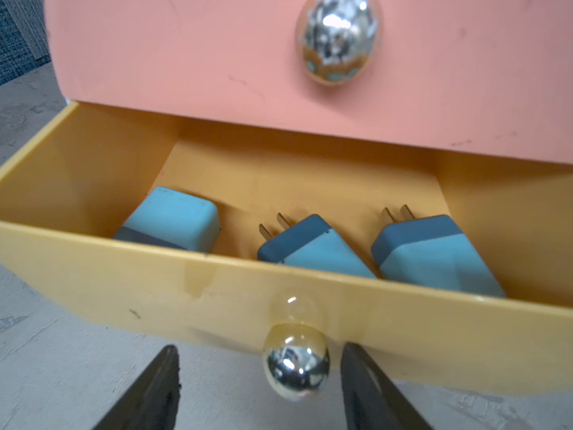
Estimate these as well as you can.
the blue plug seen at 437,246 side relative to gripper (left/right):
right
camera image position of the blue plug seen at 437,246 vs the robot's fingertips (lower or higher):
higher
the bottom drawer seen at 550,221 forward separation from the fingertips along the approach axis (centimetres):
3.1
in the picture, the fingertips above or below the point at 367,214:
below
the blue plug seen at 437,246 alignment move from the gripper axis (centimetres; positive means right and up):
7.5, 2.4
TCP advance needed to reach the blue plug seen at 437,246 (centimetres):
3.4
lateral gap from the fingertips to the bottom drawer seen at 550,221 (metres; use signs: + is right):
0.115
